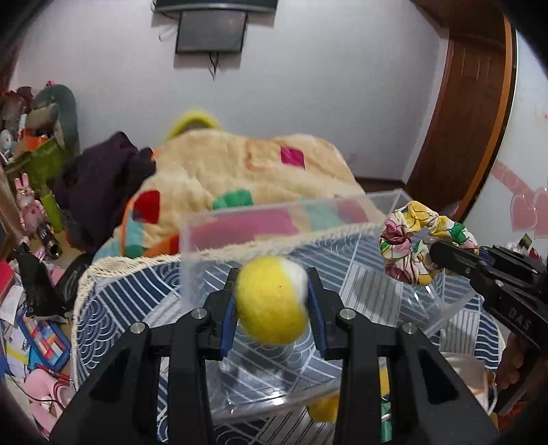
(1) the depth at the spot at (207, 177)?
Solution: 54.4 cm.
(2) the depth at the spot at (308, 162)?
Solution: 67.2 cm.
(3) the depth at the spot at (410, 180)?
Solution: 197.6 cm.
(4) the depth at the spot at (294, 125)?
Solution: 140.8 cm.
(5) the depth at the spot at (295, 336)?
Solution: 9.1 cm.
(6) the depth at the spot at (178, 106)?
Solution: 109.3 cm.
